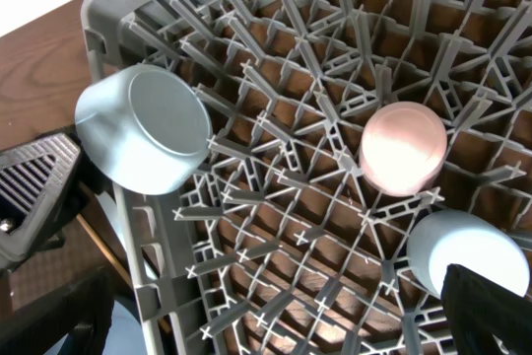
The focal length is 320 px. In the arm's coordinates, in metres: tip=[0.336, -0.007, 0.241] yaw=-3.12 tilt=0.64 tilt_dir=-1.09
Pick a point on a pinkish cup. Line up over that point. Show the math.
Pinkish cup: at (404, 137)
Spot straight below the gripper: (355, 241)
Offset right in the picture ~ 0.045 m
Offset up in the picture ~ 0.078 m
Picture right, in the arm's axes = (cos(yaw), sin(yaw)) = (cos(-3.12), sin(-3.12)) = (-1.000, -0.022)
Picture up, in the arm's axes = (-sin(yaw), cos(yaw)) = (0.022, -1.000)
Move = offset right * picture right + offset up * picture up = 0.045 * (-1.000, -0.022) + 0.078 * (0.022, -1.000) = (-0.043, -0.079) m
Goal = tip + move = (0.336, -0.007) + (-0.043, -0.079) = (0.293, -0.086) m
Distance to move = sqrt((-0.043)**2 + (-0.079)**2) = 0.090 m
Lined up before moving (within 0.02 m)? 0.090 >= 0.02, so no
